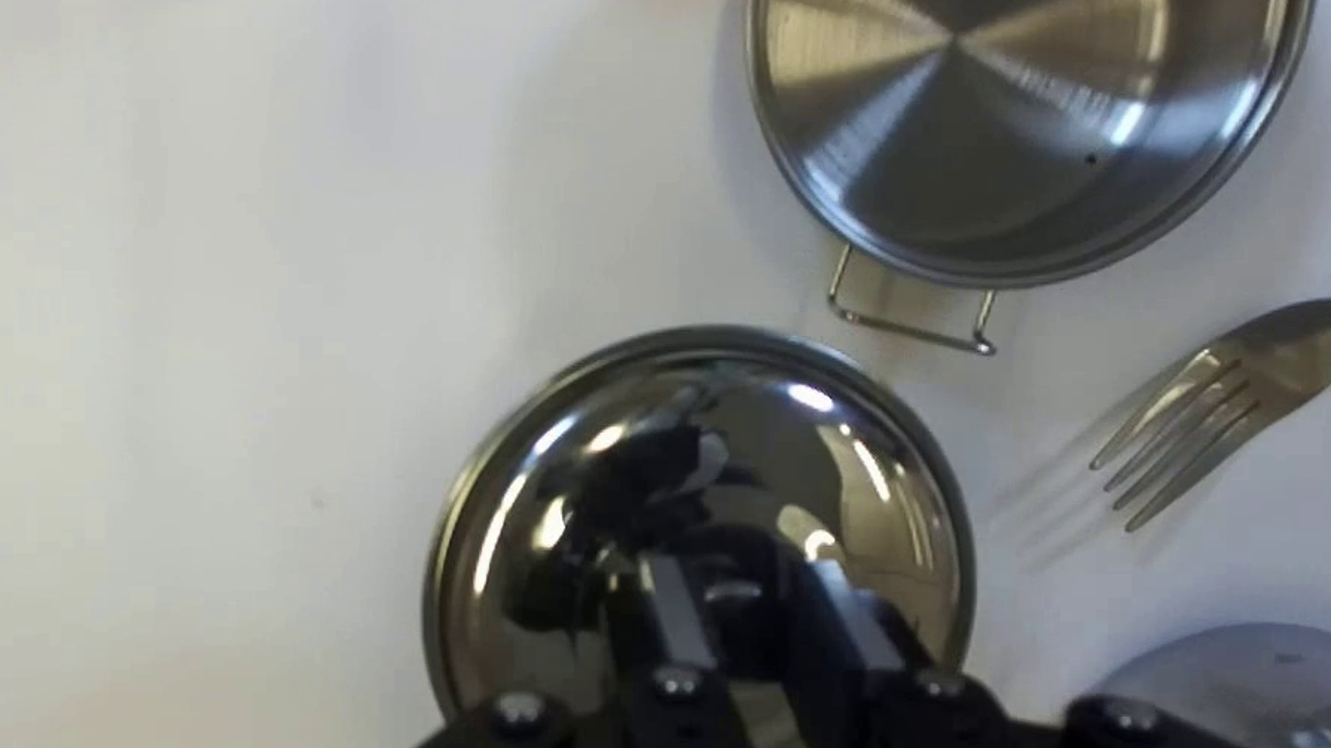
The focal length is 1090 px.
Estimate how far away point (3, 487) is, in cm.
27.3
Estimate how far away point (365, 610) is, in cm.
27.5
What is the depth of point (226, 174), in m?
0.252
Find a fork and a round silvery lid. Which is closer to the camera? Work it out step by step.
Fork: pixel (1282, 359), depth ≈ 24.3 cm
Round silvery lid: pixel (745, 402), depth ≈ 18.6 cm
Comparison: 18.6 < 24.3
Answer: round silvery lid
